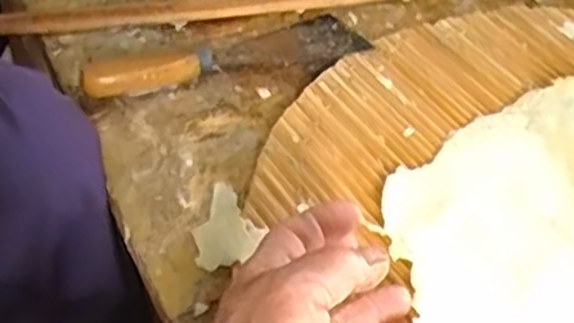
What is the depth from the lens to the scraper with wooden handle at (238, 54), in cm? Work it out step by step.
Opposite edges: (82, 89), (361, 36)
Real size across the line of sight ≈ 19.6 cm
Apparent size = √((361 − 82)² + (89 − 36)²) = 284 px
Focal length ≈ 790 px
Depth = focal length × real size ÷ apparent size = 790 × 19.6 ÷ 284 = 54.5 cm
